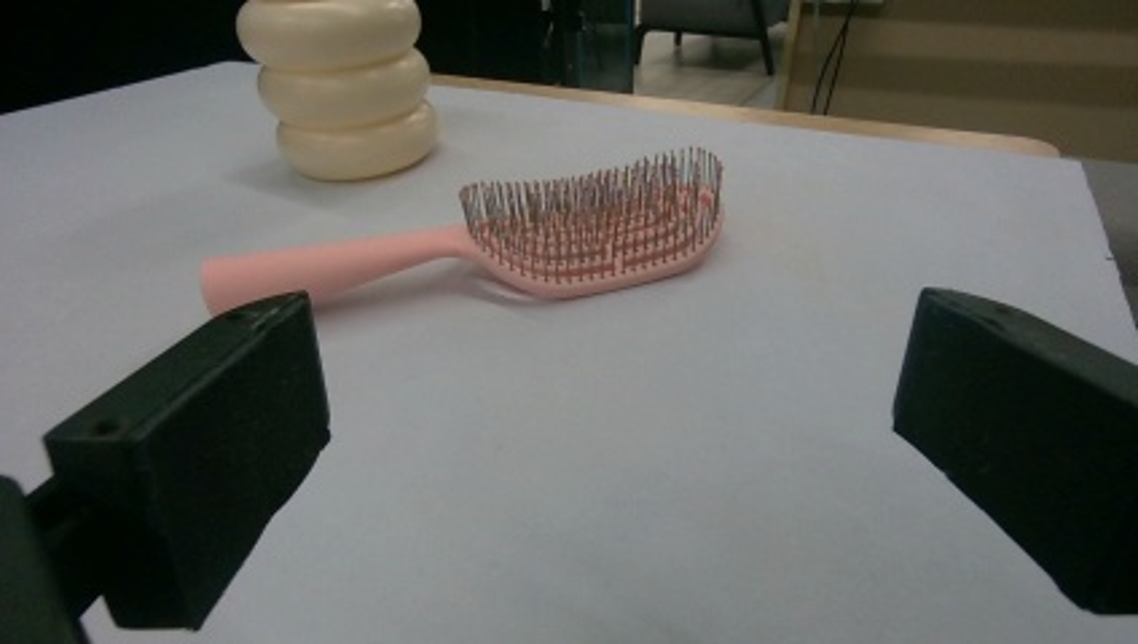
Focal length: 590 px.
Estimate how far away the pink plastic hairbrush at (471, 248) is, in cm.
25.1
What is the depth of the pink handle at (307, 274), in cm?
23.3
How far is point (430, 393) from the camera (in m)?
0.204
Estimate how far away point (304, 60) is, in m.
0.315
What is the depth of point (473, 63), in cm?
146.9
